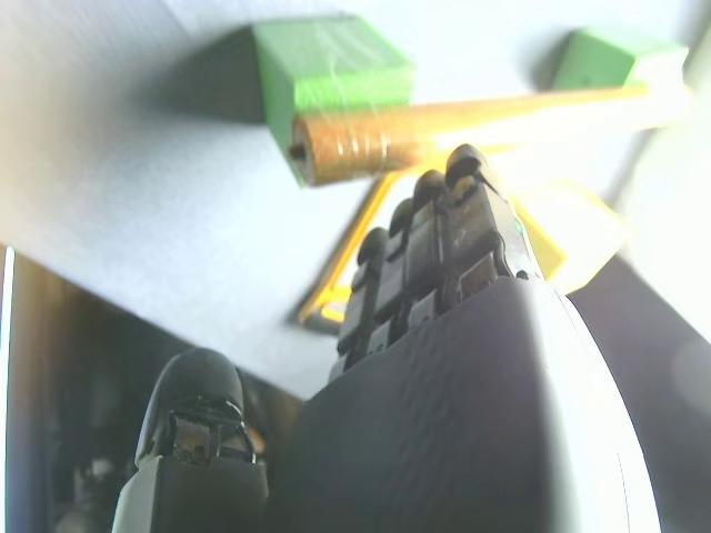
<question>Quick one: the spot at x=261, y=352 nearer the lens than the spot at x=597, y=56? Return a boolean.</question>
<answer>False</answer>
<question>Tell me the distance between the spot at x=239, y=239 and the spot at x=261, y=352. [mm] A rough figure will do. Just the number.</question>
<answer>187</answer>
<question>How far off is the spot at x=239, y=239 from whoever took this picture, in mm? A rough figure will do. Just the number.</question>
<answer>282</answer>
<question>Report the depth value at the spot at x=38, y=391. [mm] A rough figure will do. Just the number.</question>
<answer>433</answer>
